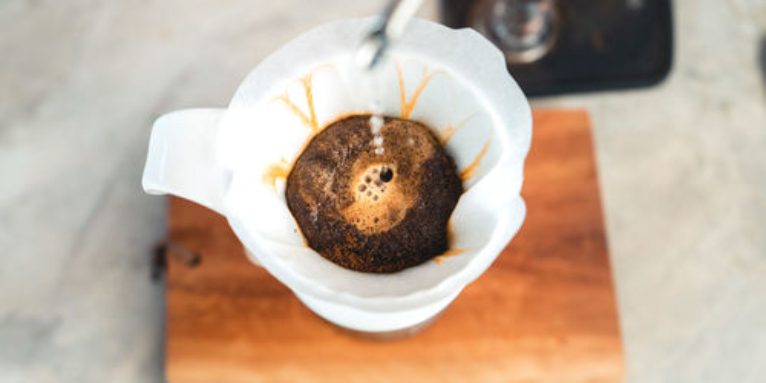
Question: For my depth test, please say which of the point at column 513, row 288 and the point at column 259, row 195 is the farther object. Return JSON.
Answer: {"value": "point at column 513, row 288"}

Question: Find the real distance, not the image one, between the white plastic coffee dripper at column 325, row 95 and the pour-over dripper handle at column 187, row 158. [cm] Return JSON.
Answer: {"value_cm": 6.1}

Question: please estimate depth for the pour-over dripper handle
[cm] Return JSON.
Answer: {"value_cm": 39.9}

